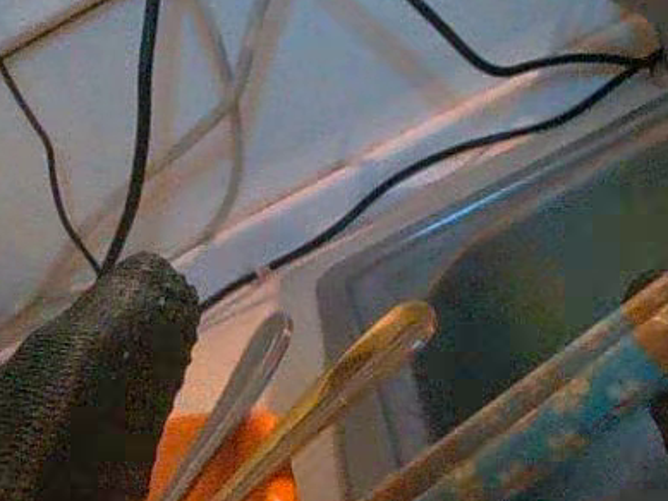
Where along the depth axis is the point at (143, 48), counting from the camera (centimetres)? Roughly 34.9 centimetres from the viewpoint.
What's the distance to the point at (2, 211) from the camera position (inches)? The camera is 17.2 inches from the point at (2, 211).
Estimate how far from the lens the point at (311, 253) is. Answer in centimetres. Roughly 45.8 centimetres.
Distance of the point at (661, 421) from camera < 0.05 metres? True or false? false
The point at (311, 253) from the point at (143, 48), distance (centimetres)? It's about 17.0 centimetres.
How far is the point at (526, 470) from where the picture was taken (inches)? About 3.0 inches.
